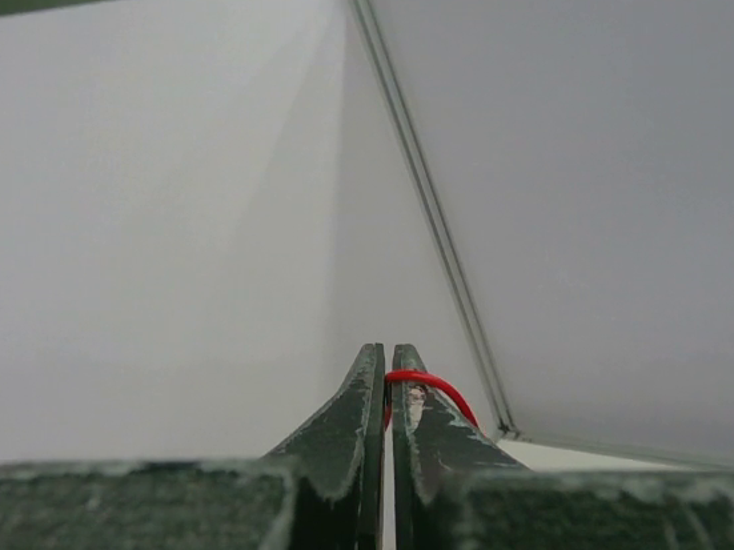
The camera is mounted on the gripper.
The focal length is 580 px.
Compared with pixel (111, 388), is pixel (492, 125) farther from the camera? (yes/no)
yes
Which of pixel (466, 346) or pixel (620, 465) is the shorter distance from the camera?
pixel (620, 465)
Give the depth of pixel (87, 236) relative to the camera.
about 0.662 metres
